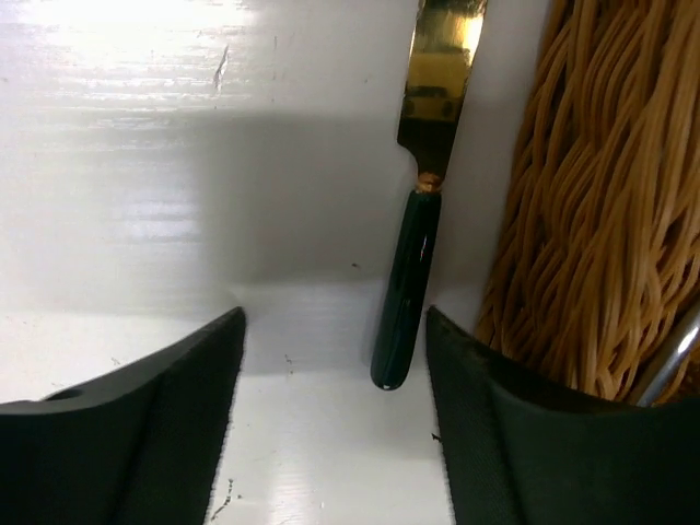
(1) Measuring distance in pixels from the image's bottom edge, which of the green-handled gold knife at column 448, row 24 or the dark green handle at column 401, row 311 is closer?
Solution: the dark green handle
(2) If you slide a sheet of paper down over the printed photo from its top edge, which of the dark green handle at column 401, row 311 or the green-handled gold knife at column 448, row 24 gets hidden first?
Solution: the green-handled gold knife
